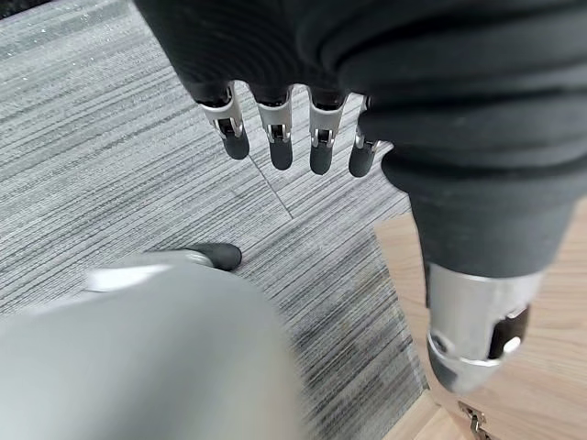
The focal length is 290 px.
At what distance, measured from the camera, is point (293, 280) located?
63.0cm

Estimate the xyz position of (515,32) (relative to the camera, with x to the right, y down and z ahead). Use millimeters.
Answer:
(29, -28, 39)

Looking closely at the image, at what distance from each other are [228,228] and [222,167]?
13.5 centimetres

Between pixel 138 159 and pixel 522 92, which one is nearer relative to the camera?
pixel 522 92

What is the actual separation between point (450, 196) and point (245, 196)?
59.6 cm

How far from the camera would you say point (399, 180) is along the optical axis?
63 millimetres

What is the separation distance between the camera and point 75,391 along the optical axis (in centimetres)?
16.5

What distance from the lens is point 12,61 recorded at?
54.7cm

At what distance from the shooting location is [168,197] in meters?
0.58

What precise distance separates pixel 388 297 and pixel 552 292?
1.194 ft

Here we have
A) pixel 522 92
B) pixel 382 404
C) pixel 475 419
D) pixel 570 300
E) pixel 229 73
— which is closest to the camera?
pixel 522 92

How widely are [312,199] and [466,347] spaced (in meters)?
0.60

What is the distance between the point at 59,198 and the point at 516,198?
0.69m

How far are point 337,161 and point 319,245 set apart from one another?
0.21m

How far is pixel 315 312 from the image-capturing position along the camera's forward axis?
0.63 meters

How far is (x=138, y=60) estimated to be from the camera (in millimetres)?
610

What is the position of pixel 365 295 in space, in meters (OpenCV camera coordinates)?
(0.151, 0.142, 0.671)

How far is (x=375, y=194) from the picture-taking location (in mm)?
718

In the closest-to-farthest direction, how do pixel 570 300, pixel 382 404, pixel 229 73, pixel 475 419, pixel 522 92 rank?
1. pixel 522 92
2. pixel 229 73
3. pixel 570 300
4. pixel 475 419
5. pixel 382 404

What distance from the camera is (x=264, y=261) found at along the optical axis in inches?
24.33

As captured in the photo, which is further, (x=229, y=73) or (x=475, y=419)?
(x=475, y=419)

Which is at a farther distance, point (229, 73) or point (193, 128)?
point (193, 128)

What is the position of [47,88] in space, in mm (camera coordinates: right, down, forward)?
(-493, -285, 556)
